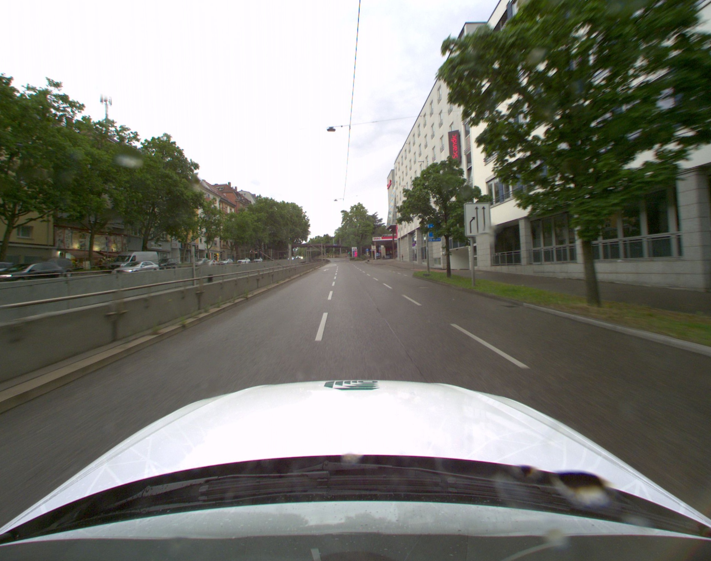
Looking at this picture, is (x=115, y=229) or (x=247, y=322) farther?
(x=115, y=229)

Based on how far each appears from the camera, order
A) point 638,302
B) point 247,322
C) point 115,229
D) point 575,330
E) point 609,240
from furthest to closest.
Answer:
point 115,229 > point 609,240 > point 638,302 > point 247,322 > point 575,330

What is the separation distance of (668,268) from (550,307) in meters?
6.98

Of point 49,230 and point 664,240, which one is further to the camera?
point 49,230

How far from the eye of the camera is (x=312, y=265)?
45.4 meters

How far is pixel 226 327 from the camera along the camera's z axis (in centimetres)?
733

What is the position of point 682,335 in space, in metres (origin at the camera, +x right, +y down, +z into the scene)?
(5.50, 0.90, 5.74)

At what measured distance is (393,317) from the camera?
8.26m

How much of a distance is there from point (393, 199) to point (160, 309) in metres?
62.9

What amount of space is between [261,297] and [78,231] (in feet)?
138

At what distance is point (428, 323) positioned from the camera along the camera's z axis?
7.44 meters

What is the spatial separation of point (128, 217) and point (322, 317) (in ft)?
139

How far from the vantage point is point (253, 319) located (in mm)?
8139

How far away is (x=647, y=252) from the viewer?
15084 mm

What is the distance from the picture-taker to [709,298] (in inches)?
375

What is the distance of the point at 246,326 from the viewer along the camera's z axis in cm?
725

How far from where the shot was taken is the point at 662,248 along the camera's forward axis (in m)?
12.5

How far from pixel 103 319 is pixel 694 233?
16704 mm

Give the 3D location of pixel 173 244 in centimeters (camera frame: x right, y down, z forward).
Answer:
(-3460, -679, 6065)

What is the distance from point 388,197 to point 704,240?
66571mm

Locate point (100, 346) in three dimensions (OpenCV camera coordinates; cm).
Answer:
(-409, 104, 521)

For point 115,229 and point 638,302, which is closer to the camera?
point 638,302

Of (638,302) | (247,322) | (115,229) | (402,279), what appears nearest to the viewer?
(247,322)
